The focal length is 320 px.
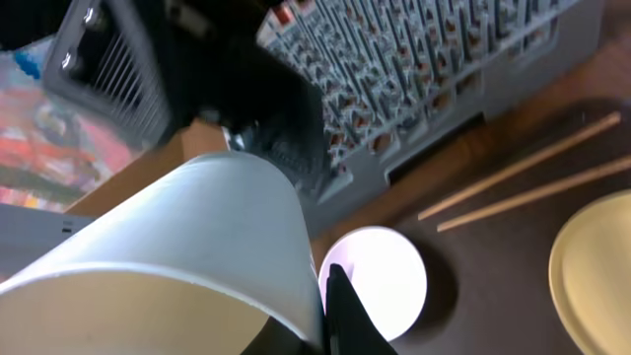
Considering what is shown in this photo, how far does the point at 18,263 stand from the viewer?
11.18 inches

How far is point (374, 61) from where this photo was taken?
21.86 inches

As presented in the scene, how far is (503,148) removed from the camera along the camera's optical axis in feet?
1.288

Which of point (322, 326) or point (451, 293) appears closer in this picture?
point (322, 326)

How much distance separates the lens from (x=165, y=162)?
2.605 ft

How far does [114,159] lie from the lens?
0.915 meters

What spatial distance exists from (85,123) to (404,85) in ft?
2.615

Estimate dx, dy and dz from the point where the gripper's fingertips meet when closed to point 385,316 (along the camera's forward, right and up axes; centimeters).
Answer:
(25.5, 8.0, -11.9)

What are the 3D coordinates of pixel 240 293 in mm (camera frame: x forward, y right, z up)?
(66, -15, -24)

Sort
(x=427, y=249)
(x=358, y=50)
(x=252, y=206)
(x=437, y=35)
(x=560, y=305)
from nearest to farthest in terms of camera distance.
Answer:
(x=252, y=206) → (x=560, y=305) → (x=427, y=249) → (x=437, y=35) → (x=358, y=50)

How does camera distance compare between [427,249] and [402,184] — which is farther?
[402,184]

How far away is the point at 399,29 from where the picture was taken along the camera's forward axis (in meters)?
0.562

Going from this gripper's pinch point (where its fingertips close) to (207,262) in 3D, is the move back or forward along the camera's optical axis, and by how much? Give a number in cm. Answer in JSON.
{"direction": "back", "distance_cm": 2.7}

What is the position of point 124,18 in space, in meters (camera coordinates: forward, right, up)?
(0.118, -0.070, 0.059)

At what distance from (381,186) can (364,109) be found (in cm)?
14.7

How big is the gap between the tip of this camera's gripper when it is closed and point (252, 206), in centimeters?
3.1

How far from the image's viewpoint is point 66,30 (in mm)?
127

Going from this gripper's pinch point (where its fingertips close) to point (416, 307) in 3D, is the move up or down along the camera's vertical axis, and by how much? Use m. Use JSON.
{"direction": "down", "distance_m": 0.094}

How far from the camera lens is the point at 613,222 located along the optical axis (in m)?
0.302

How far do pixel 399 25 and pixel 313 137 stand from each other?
0.477m

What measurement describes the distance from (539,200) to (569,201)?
25mm

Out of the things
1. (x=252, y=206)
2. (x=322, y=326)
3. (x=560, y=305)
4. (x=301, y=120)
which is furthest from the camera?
(x=560, y=305)

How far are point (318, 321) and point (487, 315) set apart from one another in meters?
0.321

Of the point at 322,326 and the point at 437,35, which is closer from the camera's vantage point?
the point at 322,326

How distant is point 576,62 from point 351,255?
377 millimetres

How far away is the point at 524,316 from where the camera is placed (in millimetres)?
302

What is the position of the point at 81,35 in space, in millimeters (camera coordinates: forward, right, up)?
(127, -93, 56)
